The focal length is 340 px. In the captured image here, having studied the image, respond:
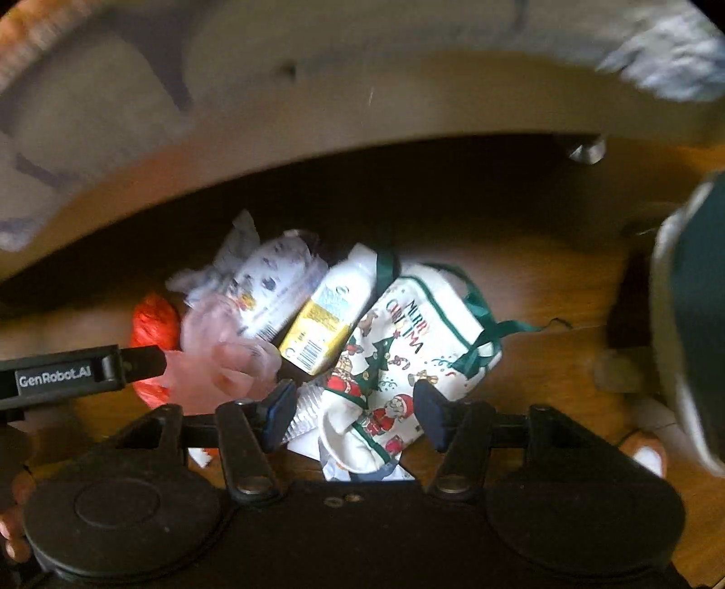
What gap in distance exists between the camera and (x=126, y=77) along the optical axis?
0.077m

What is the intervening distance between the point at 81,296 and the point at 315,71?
596 millimetres

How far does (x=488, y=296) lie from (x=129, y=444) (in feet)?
1.107

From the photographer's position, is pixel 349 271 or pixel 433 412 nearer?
pixel 433 412

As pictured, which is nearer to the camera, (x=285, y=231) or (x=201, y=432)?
(x=201, y=432)

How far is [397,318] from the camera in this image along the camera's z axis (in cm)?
31.7

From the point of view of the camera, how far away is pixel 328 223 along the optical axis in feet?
1.211

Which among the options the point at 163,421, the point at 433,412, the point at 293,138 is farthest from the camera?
the point at 293,138

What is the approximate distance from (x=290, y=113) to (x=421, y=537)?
15.9cm

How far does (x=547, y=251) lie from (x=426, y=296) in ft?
0.493

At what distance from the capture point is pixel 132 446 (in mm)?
66

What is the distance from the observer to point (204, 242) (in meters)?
0.400

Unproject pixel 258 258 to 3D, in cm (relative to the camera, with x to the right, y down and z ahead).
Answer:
(-9.7, -4.9, 32.2)

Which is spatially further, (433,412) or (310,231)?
(310,231)

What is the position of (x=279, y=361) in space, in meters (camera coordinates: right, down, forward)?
(-0.077, 0.053, 0.326)

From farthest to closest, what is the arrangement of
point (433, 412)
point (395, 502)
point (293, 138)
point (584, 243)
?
point (584, 243) > point (293, 138) > point (433, 412) > point (395, 502)

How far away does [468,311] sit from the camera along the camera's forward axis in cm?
32.3

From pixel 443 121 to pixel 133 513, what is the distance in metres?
0.198

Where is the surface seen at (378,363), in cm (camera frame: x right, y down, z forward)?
(2.0, 5.1, 30.9)

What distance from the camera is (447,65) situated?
110mm

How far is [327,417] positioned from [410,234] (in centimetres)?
20.6

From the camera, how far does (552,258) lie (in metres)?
0.323

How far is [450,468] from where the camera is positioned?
0.204 ft
